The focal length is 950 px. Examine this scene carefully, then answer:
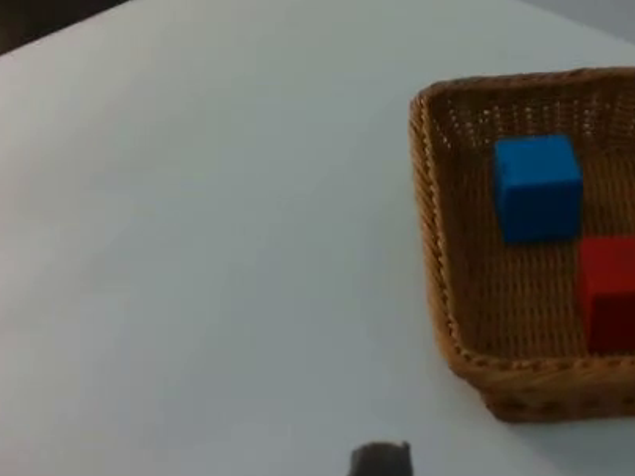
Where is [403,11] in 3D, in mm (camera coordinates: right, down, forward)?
(82, -216, 915)

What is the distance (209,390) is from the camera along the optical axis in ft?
1.895

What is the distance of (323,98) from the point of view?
813mm

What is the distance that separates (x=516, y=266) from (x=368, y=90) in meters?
0.260

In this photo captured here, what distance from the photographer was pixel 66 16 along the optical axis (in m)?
1.524

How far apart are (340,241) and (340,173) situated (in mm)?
79

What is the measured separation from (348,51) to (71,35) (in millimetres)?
271

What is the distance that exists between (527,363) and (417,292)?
0.147 metres

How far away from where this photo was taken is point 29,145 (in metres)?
0.795

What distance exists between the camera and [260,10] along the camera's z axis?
0.941 metres

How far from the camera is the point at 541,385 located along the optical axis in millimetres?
479

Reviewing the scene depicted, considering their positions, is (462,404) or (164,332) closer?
(462,404)

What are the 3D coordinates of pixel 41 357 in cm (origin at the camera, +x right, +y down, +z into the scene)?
(-17.3, 7.5, 61.0)

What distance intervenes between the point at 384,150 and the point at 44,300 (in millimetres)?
277

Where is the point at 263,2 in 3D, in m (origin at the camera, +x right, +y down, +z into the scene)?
(-0.053, -0.233, 0.955)

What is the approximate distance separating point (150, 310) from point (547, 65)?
410 millimetres

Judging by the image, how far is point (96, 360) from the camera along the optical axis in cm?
60.5

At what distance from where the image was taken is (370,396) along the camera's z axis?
1.844 ft

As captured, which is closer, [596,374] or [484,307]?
[596,374]

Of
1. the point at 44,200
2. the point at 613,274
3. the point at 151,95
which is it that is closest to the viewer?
the point at 613,274

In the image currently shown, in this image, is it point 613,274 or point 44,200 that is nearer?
point 613,274

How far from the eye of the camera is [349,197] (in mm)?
707

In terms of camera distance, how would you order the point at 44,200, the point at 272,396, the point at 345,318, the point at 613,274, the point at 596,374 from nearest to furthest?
the point at 596,374 → the point at 613,274 → the point at 272,396 → the point at 345,318 → the point at 44,200
